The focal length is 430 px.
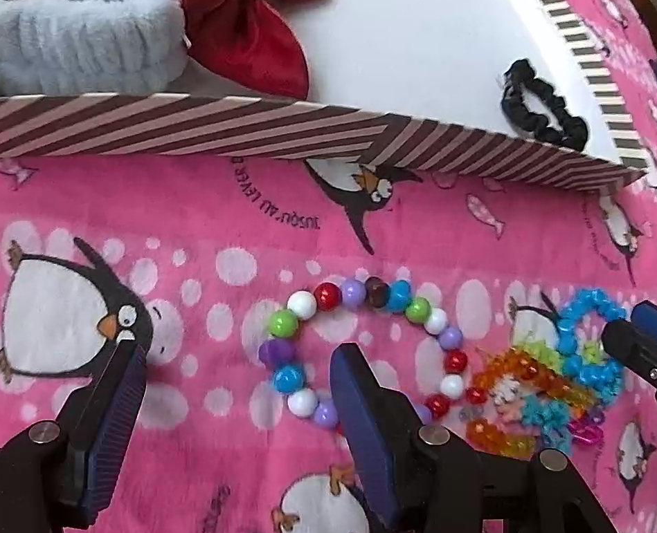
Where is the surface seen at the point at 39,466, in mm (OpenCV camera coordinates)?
(-50, 38, 58)

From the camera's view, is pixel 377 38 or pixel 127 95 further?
pixel 377 38

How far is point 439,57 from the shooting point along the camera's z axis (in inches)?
7.98

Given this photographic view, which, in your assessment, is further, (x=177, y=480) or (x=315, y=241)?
(x=315, y=241)

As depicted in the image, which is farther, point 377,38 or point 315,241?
point 377,38

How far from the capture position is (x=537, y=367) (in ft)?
0.517

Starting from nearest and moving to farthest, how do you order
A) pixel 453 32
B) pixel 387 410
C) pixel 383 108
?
pixel 387 410 → pixel 383 108 → pixel 453 32

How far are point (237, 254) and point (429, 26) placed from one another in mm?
174

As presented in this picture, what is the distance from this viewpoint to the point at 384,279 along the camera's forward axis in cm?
15.5

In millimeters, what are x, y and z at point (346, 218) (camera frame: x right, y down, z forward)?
(7, -17, 157)

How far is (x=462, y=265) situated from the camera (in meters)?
0.170

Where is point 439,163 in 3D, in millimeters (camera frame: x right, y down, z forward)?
(46, -40, 165)

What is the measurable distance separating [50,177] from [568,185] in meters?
0.238

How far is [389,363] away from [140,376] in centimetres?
8.3

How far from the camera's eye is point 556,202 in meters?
0.204

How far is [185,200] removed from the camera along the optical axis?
137mm

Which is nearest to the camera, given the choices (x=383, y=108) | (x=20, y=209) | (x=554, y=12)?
(x=20, y=209)

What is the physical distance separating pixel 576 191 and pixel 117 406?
242mm

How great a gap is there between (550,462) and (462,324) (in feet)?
0.295

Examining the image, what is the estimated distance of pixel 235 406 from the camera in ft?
0.413

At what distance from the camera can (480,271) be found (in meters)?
0.172

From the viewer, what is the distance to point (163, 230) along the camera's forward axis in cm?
13.2
